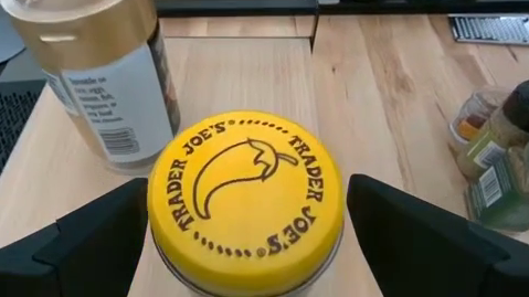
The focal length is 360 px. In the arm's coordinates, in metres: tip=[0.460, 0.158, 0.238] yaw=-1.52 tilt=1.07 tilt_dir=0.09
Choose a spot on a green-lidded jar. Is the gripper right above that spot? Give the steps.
Green-lidded jar: pixel (519, 193)
Where the gripper would land: (254, 192)
Gap right in the image: about 0.208 m
Gap up in the image: about 0.086 m
Image right, in the arm's axes = (cos(yaw), sin(yaw)) = (cos(-1.52), sin(-1.52)) = (0.051, -0.999)
Image up, in the arm's axes = (-sin(yaw), cos(yaw)) = (0.999, 0.051)
Move = gap right * image right + gap up * image up = 0.208 * (0.051, -0.999) + 0.086 * (0.999, 0.051) = (0.097, -0.203) m
Goal = tip + move = (0.460, 0.158) + (0.097, -0.203) = (0.557, -0.045) m
Distance to move = sqrt(0.097^2 + (-0.203)^2) = 0.225 m
Lined up (within 0.02 m)? 0.225 >= 0.02, so no
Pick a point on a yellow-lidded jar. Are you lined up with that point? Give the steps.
Yellow-lidded jar: pixel (246, 202)
Where the gripper would land: (254, 192)
Gap right in the image: about -0.003 m
Gap up in the image: about -0.016 m
Image right, in the arm's axes = (cos(yaw), sin(yaw)) = (cos(-1.52), sin(-1.52)) = (0.051, -0.999)
Image up, in the arm's axes = (-sin(yaw), cos(yaw)) = (0.999, 0.051)
Move = gap right * image right + gap up * image up = -0.003 * (0.051, -0.999) + (-0.016) * (0.999, 0.051) = (-0.016, 0.002) m
Goal = tip + move = (0.460, 0.158) + (-0.016, 0.002) = (0.444, 0.160) m
Distance to move = sqrt((-0.016)^2 + 0.002^2) = 0.016 m
Lined up (within 0.02 m)? 0.016 < 0.02, so yes
